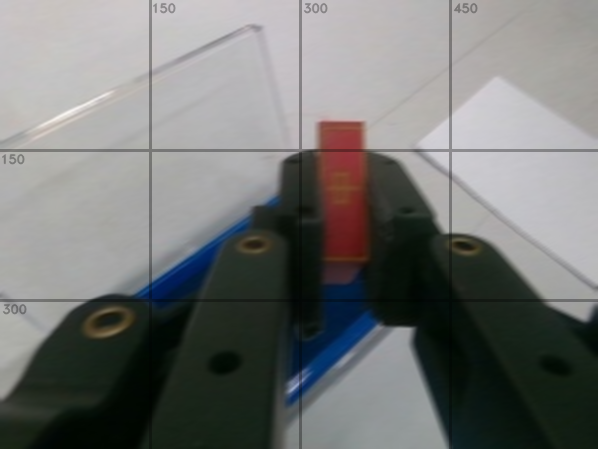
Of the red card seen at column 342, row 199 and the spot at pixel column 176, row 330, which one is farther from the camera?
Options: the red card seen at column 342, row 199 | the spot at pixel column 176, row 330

the red card seen at column 342, row 199

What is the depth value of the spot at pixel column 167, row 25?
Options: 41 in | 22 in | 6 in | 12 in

12 in

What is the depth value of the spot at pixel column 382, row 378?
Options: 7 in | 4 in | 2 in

7 in

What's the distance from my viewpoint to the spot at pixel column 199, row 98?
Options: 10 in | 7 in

10 in

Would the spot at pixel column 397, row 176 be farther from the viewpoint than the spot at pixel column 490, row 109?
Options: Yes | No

No

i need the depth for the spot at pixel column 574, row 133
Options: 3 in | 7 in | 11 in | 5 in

11 in

